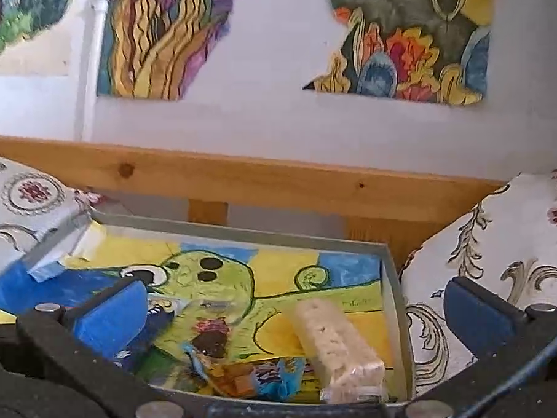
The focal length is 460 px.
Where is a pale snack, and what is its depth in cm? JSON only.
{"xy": [350, 371], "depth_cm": 25.9}
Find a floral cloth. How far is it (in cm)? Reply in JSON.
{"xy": [554, 238], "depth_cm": 33.0}
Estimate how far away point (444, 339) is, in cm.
33.7
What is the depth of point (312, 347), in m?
0.306
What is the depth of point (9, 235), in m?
0.402
